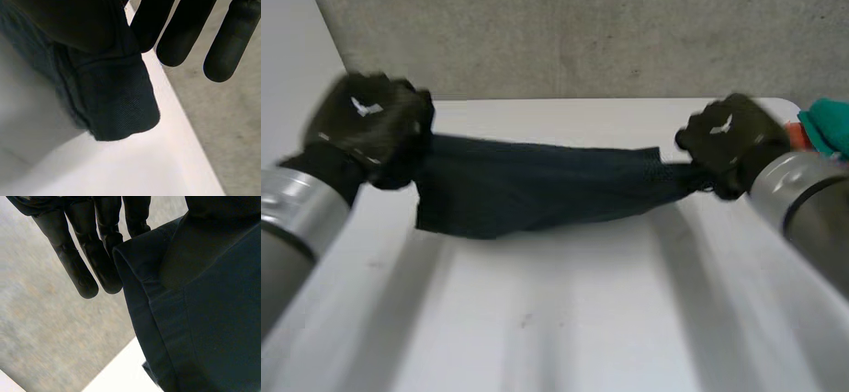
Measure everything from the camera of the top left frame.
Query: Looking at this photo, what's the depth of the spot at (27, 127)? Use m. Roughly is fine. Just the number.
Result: 0.34
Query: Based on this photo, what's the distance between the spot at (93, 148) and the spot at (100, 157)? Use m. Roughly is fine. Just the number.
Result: 0.02
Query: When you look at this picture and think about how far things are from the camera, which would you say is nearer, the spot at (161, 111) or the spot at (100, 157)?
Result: spot at (100, 157)
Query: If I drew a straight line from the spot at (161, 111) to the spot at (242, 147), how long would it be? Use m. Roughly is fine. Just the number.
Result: 0.24
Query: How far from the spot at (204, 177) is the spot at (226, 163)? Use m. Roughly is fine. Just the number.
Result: 0.08
